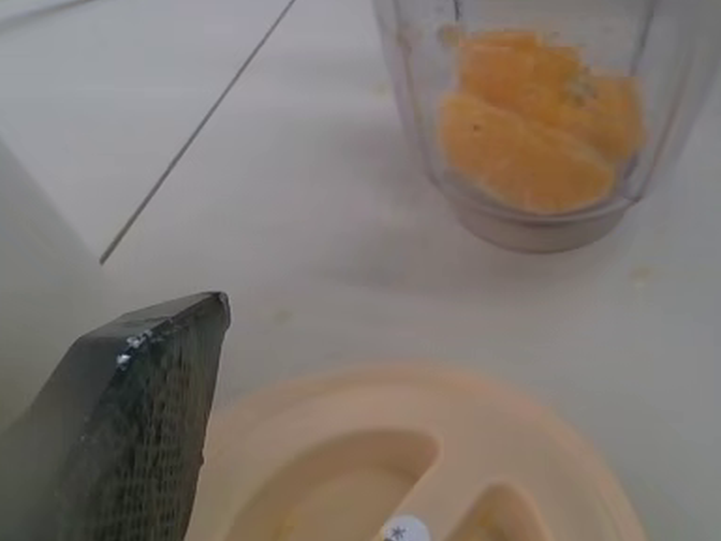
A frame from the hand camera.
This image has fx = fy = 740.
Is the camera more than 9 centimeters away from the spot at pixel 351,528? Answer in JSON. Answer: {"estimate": true}
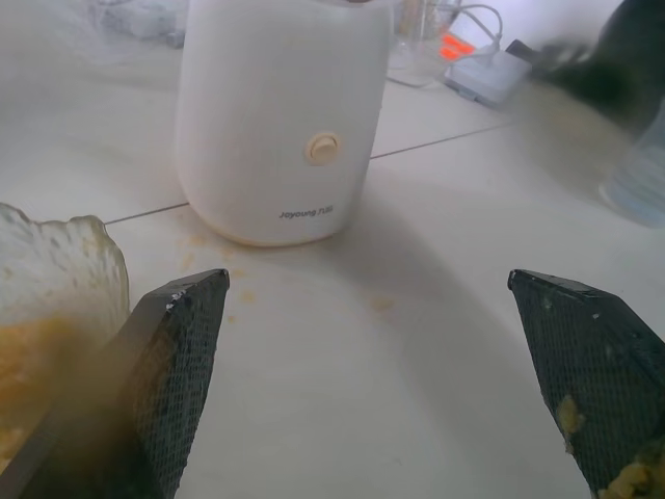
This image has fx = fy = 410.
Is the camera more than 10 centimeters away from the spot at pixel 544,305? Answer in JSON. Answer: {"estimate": false}
